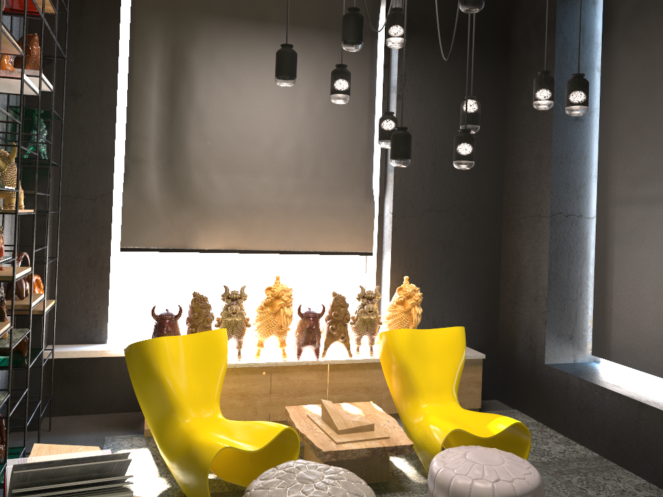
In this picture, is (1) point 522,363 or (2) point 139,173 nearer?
(2) point 139,173

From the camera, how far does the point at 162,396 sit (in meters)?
3.60

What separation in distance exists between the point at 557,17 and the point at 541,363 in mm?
2862

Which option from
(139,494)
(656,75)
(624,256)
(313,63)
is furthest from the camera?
(313,63)

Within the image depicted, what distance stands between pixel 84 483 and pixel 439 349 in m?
2.71

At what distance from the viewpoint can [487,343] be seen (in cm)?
564

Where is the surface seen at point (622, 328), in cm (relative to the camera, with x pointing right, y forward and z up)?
(228, 478, -62)

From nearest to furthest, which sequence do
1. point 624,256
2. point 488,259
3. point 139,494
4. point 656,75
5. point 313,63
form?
point 139,494, point 656,75, point 624,256, point 313,63, point 488,259

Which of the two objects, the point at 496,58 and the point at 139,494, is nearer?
the point at 139,494

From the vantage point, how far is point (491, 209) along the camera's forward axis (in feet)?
18.3

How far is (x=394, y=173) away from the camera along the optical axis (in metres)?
5.26

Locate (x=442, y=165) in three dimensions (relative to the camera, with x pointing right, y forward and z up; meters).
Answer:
(1.00, 5.39, 0.75)

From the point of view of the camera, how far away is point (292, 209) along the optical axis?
5227mm

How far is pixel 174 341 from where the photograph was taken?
12.2ft

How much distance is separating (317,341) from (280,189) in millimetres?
1366

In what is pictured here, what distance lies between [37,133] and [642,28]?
14.3 ft

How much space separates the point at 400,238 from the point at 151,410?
2.60 metres

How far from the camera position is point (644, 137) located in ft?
14.9

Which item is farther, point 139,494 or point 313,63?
point 313,63

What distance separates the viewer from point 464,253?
551cm

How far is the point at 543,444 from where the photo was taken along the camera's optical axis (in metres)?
4.59

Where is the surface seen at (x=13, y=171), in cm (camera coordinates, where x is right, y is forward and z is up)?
(-165, 308, 40)

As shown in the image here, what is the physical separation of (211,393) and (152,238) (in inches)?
64.4
